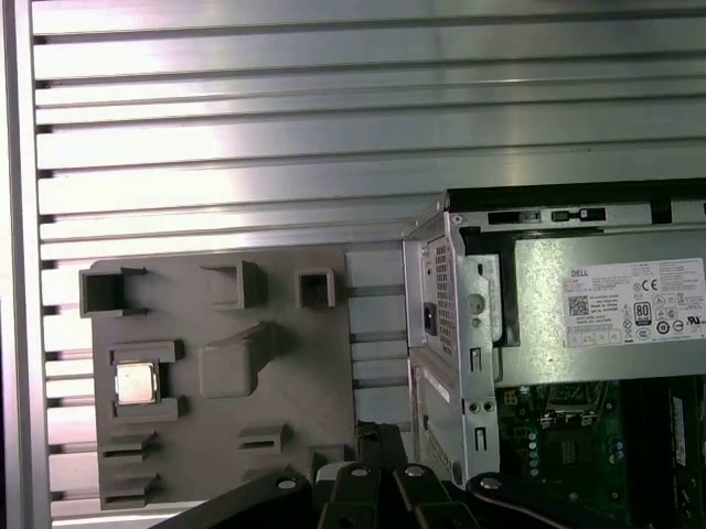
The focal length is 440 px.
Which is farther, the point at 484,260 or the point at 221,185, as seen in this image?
the point at 221,185

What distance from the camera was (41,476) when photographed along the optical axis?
37.2 centimetres

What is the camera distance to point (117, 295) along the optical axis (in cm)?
36.7

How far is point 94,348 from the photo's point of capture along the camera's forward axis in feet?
1.21

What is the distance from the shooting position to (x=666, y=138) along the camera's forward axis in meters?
0.40

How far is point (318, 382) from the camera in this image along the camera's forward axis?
14.72 inches

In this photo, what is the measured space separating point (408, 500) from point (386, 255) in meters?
0.30

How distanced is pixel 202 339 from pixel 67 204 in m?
0.17

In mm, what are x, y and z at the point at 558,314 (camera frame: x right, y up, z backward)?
(107, -23, -226)

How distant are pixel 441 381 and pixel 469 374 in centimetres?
4.6

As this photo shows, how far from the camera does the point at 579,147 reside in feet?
1.29

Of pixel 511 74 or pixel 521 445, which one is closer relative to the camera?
pixel 521 445

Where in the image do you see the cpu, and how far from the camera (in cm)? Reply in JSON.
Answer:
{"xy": [136, 382], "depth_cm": 35.6}

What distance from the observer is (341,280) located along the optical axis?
37.9 centimetres

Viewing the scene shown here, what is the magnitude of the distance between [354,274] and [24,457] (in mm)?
327

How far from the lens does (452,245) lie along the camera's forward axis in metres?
0.21

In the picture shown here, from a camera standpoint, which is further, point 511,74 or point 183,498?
point 511,74

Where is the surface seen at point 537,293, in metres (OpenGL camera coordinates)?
(0.096, -0.012, -0.225)
